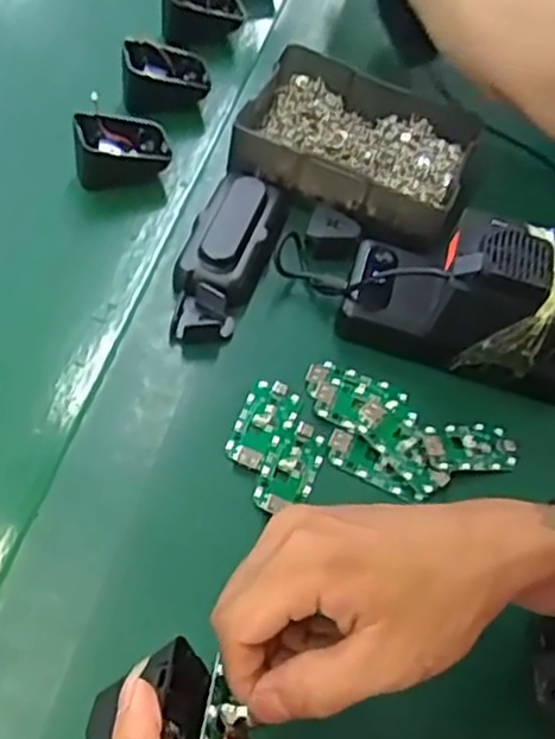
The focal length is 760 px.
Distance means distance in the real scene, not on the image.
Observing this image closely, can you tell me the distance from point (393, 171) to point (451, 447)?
22.5 centimetres

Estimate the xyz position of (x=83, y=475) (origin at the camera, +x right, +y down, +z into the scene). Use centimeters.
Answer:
(-11.1, 6.1, 42.7)

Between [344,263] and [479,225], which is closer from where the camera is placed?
[479,225]

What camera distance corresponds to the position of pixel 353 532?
0.276m

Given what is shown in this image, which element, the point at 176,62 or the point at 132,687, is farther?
the point at 176,62

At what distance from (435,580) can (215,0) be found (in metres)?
0.576

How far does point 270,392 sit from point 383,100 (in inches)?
10.64

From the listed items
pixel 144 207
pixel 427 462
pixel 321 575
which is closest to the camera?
pixel 321 575

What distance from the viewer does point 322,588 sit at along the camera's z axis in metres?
0.266

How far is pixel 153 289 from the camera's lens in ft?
1.650

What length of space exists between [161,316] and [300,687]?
282mm

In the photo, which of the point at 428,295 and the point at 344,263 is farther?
the point at 344,263

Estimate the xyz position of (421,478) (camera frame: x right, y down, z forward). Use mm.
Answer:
(84, 64, 452)

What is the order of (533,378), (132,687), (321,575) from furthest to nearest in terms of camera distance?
(533,378)
(321,575)
(132,687)

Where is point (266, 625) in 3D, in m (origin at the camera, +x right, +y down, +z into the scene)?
(-0.004, 0.093, 0.268)

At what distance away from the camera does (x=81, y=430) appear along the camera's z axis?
437mm

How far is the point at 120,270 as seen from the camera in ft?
1.730

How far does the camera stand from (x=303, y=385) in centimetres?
47.9

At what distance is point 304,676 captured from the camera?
271 mm

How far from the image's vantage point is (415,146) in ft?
1.983

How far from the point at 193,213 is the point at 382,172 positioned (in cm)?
14.4

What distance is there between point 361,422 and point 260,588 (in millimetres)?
210

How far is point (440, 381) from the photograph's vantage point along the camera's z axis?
505mm
